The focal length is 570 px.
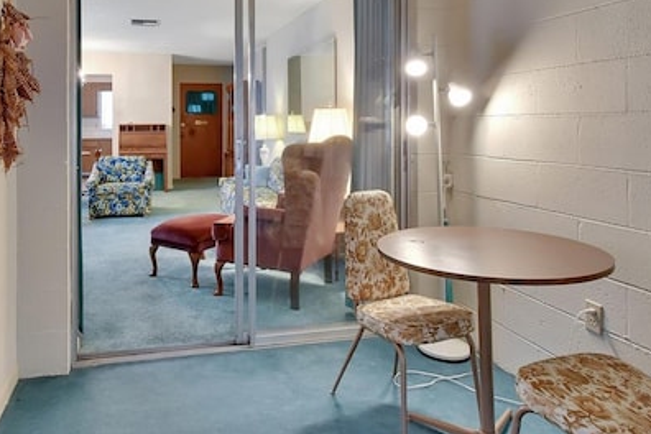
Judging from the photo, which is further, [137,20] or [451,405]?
[137,20]

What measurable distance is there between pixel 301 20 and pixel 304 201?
3.56 ft

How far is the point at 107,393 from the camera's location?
8.62 feet

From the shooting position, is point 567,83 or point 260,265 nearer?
point 567,83

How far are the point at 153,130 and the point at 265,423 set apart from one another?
6.15 m

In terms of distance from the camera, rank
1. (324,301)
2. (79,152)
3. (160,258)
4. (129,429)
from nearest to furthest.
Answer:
(129,429), (79,152), (324,301), (160,258)

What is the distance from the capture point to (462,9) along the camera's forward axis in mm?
3287

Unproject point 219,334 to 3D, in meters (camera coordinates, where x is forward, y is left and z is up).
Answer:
(3.42, 0.65, -0.71)

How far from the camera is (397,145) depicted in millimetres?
3487

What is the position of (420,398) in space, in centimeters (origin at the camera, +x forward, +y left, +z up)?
(271, -41, -82)

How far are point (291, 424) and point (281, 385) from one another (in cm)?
38

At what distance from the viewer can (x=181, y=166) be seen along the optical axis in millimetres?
7963

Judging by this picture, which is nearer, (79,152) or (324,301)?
(79,152)

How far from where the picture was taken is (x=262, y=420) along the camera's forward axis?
2.46 m

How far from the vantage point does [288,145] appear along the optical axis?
337cm

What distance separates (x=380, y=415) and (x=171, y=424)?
89 cm

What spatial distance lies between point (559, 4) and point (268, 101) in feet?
5.06

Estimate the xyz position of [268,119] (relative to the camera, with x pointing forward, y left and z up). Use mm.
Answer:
(3291, 339, 577)

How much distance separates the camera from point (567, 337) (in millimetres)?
2719

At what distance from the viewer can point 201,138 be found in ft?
24.4

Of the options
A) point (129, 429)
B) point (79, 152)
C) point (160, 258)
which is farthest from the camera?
point (160, 258)

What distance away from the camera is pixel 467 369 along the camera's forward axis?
307cm

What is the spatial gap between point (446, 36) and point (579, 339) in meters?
1.78
